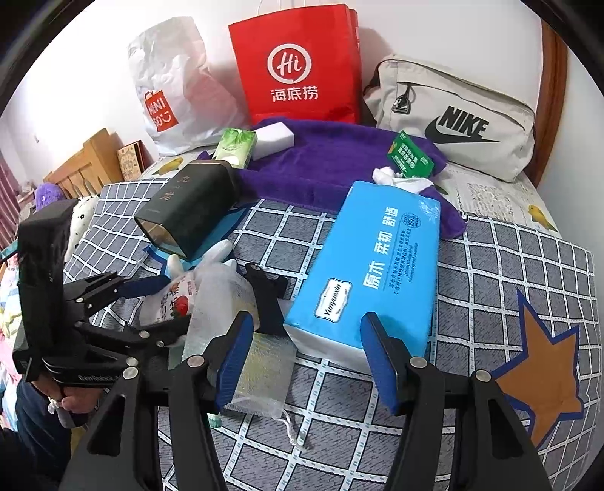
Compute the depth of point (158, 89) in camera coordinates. roughly 30.1 cm
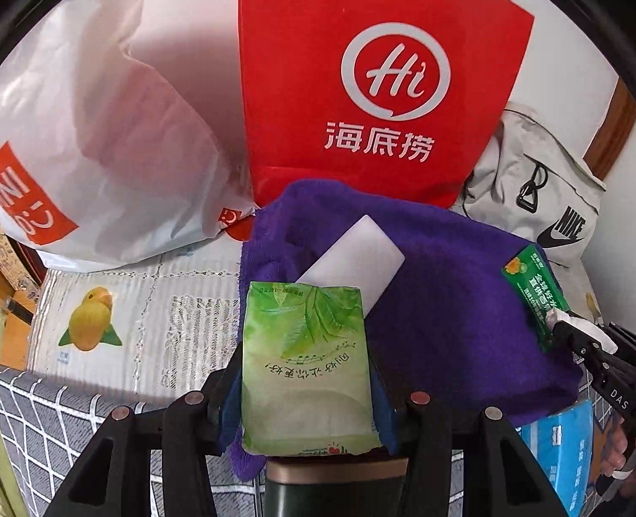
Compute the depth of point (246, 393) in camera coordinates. roughly 8.2 cm
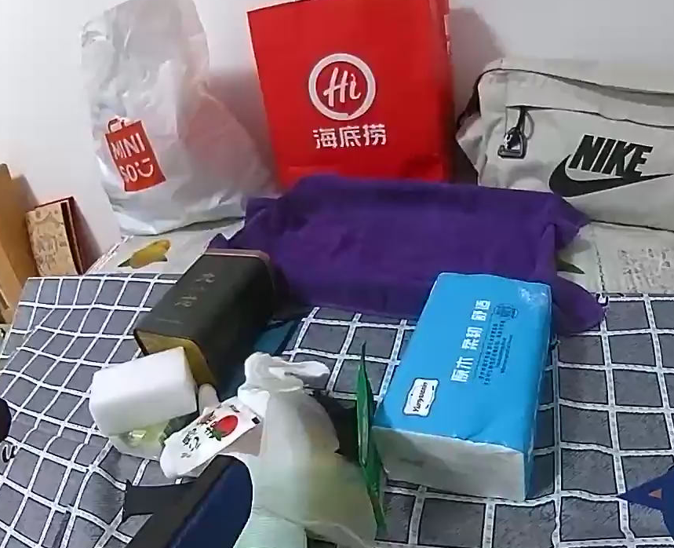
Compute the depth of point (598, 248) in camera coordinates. roughly 45.7 cm
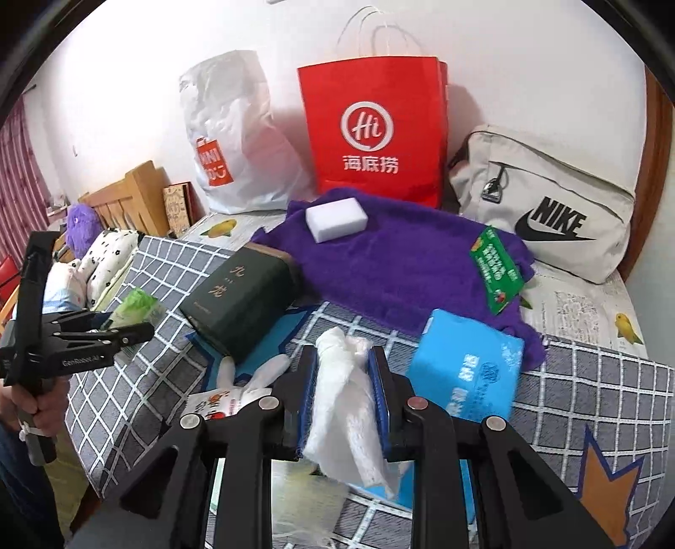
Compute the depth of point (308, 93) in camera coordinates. roughly 34.4 cm
